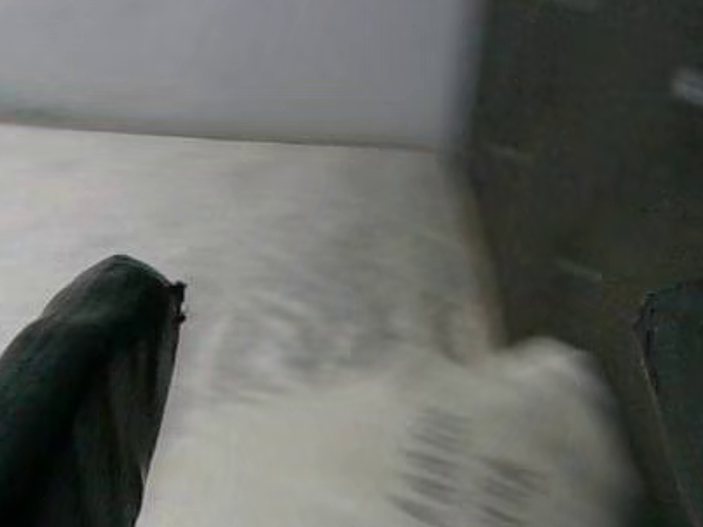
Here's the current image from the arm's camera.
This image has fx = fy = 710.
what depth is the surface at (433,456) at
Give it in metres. 0.387
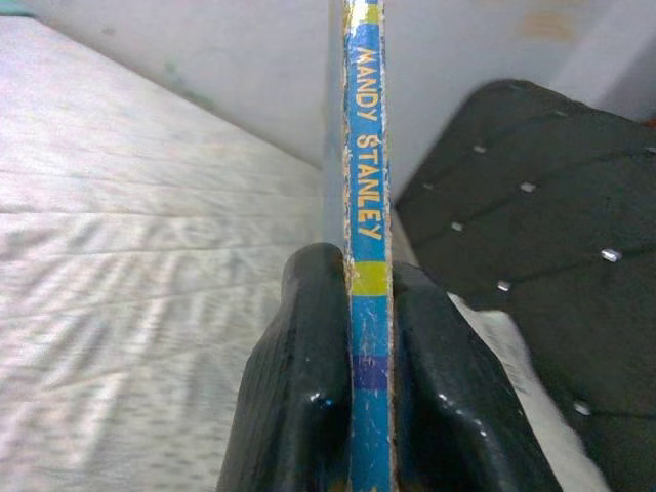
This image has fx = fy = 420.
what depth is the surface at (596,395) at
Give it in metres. 0.605
